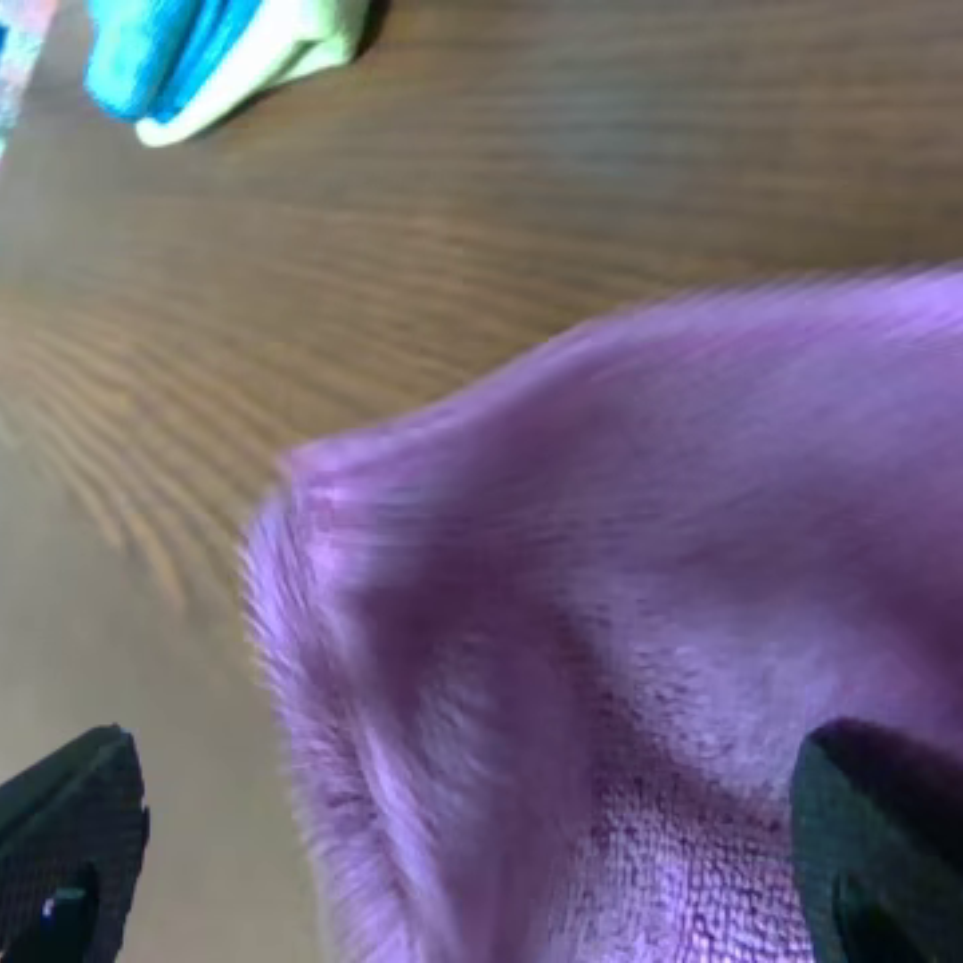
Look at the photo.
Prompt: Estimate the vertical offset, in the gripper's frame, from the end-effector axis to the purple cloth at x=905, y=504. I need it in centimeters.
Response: up: 2.1

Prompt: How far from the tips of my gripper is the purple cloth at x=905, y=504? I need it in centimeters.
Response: 6.9

